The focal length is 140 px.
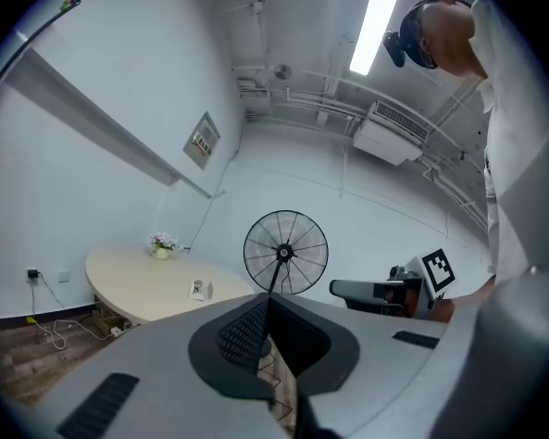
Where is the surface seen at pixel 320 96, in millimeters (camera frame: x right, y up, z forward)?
(677, 1756, 1609)

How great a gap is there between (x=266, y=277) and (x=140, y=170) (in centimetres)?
153.3

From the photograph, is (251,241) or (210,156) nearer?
(251,241)

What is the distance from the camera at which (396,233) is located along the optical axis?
6.157 ft

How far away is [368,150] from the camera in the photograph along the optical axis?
1.92 metres

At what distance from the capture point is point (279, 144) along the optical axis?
218.5 cm

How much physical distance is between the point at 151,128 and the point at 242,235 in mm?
1579

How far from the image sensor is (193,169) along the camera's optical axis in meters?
1.42

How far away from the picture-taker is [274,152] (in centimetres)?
216.3

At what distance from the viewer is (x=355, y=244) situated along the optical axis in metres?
1.88

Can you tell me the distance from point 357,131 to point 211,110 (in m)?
2.08

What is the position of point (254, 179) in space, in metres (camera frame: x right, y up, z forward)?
(-0.308, 0.618, 2.089)

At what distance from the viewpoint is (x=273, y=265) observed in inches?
51.88

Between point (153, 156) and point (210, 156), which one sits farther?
point (210, 156)

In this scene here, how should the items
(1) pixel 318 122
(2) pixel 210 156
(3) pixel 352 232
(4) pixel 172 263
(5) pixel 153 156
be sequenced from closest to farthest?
(4) pixel 172 263 → (5) pixel 153 156 → (2) pixel 210 156 → (3) pixel 352 232 → (1) pixel 318 122

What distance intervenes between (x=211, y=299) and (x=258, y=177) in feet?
6.03

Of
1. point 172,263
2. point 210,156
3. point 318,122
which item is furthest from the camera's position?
point 318,122

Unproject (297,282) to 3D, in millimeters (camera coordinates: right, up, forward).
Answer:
(218, -587, 1227)

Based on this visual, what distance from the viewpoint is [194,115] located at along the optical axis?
1.14 m

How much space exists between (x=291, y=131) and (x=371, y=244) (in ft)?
7.35

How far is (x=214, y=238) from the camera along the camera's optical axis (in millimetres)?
1912

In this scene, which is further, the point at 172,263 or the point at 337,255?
the point at 337,255

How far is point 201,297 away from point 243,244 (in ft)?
4.48
